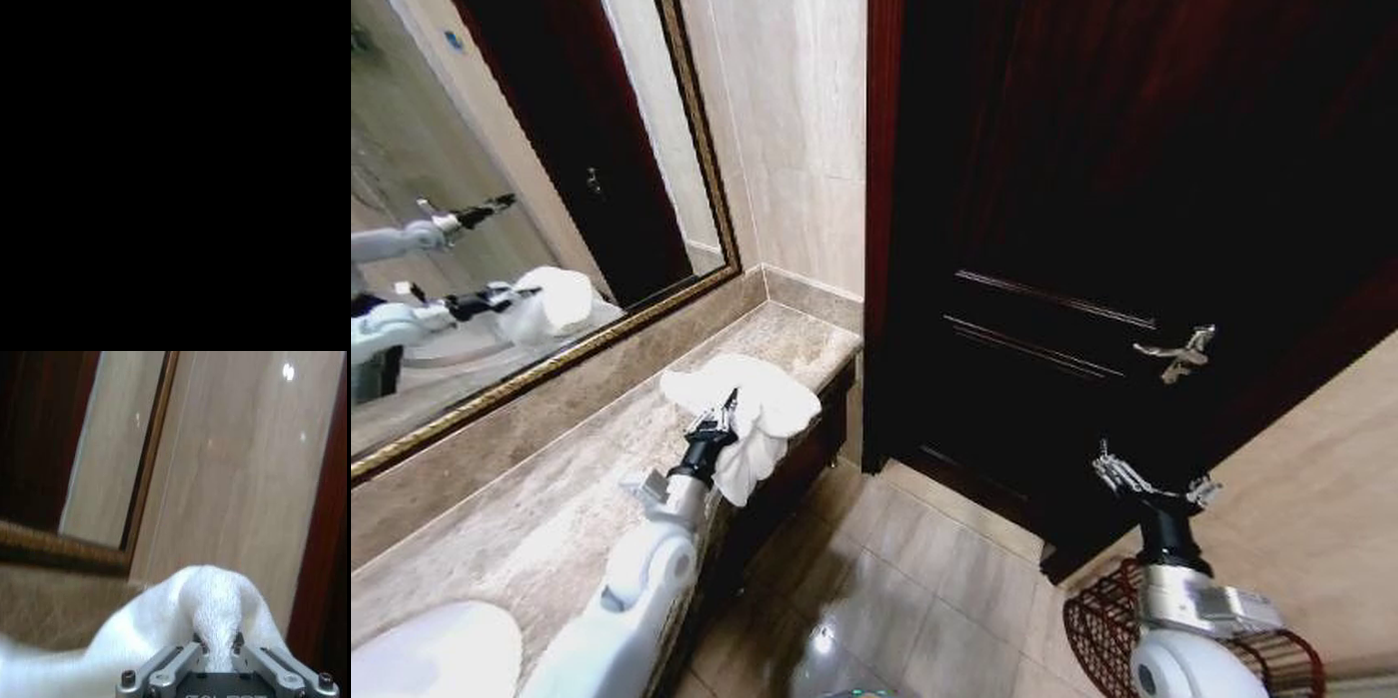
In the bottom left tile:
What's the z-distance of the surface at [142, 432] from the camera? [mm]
The camera is 737 millimetres from the surface at [142, 432].
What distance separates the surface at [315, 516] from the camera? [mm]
Depth: 590 millimetres.
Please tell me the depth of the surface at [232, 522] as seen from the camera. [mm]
I'd estimate 701 millimetres.
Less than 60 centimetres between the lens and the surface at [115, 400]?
no
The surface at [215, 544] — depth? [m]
It's about 0.712 metres away.
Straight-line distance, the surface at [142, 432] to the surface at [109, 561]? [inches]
Around 10.0 inches, point to point.
